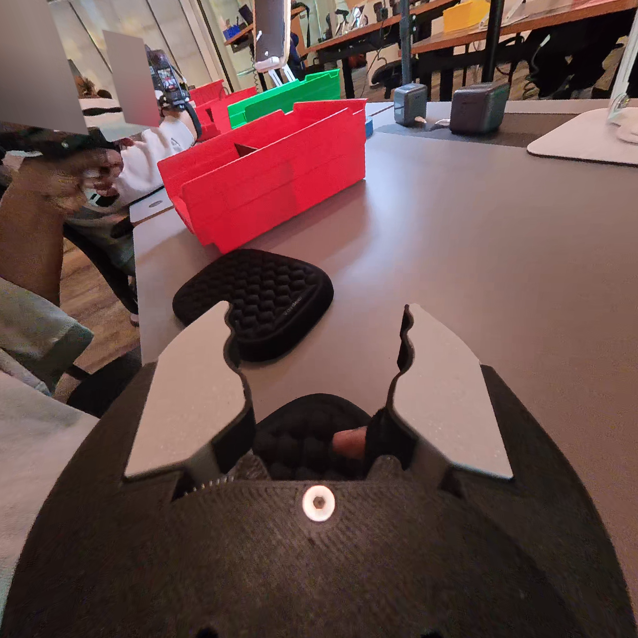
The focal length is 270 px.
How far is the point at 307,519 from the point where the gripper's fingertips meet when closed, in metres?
0.11

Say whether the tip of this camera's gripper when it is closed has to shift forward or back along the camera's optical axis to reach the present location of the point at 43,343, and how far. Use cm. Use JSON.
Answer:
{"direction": "forward", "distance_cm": 11.3}

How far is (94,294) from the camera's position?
2.10 meters

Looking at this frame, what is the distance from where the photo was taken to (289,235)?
14.87 inches

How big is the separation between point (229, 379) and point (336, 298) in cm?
19.4

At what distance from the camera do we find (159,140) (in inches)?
27.81

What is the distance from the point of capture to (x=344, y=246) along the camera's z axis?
1.067ft

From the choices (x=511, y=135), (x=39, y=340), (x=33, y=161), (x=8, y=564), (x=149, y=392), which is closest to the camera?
(x=149, y=392)

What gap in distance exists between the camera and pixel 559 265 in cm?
22.2

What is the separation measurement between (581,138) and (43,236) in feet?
2.28

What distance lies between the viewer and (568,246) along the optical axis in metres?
0.23

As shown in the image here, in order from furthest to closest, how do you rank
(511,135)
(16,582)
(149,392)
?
1. (511,135)
2. (149,392)
3. (16,582)

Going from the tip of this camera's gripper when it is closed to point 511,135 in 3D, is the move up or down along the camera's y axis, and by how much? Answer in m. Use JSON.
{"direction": "up", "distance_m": 0.277}

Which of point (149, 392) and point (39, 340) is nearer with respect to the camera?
point (149, 392)

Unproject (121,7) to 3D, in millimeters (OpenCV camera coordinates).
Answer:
(-3409, -5367, 4611)

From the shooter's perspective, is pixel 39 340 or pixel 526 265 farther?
pixel 39 340

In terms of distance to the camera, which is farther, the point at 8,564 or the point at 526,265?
the point at 526,265

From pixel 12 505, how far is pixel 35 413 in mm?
88

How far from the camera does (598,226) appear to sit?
0.24 metres

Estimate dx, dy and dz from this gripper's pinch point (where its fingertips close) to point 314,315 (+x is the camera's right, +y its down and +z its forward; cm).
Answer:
(-0.4, 0.5, 10.1)

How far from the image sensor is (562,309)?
19.5 cm

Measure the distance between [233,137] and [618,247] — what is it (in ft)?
1.79

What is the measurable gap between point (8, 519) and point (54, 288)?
302 millimetres

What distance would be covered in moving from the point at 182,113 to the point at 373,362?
86.7cm

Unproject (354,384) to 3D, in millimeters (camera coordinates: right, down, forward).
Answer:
(26, 48, 197)

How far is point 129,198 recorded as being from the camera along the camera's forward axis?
28.29 inches

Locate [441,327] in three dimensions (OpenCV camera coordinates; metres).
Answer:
(0.049, 0.003, 0.106)
